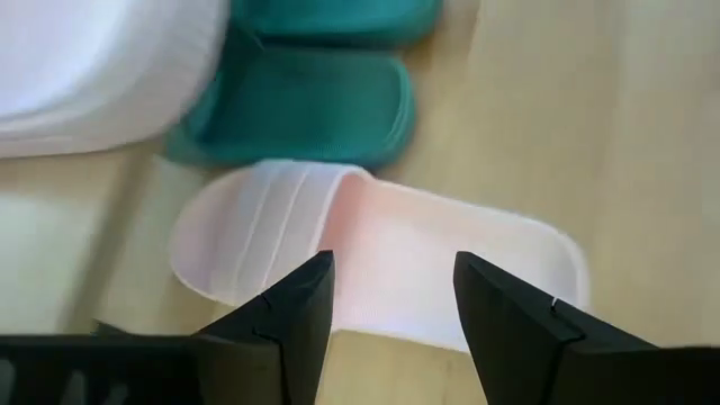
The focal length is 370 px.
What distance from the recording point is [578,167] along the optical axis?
0.214 metres

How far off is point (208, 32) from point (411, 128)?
0.473 ft

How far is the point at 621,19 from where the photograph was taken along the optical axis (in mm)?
228

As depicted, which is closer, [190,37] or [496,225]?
[190,37]

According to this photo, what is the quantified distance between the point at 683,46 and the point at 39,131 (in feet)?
1.028

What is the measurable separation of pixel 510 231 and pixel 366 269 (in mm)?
87

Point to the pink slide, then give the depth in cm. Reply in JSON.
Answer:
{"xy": [383, 253], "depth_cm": 22.3}

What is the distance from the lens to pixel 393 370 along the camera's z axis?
0.707 ft

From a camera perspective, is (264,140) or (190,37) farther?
(264,140)

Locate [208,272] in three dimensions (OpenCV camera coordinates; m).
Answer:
(-0.101, 0.043, 0.237)

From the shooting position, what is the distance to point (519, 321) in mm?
67

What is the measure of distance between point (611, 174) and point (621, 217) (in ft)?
0.083

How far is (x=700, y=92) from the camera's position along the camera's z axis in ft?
0.674

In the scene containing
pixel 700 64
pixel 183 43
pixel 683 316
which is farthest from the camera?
pixel 700 64

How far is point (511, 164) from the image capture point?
22.6cm

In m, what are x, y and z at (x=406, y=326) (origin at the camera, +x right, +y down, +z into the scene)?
(0.025, 0.070, 0.210)

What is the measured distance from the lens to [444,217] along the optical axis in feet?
0.716

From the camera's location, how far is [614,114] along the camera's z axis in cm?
21.6
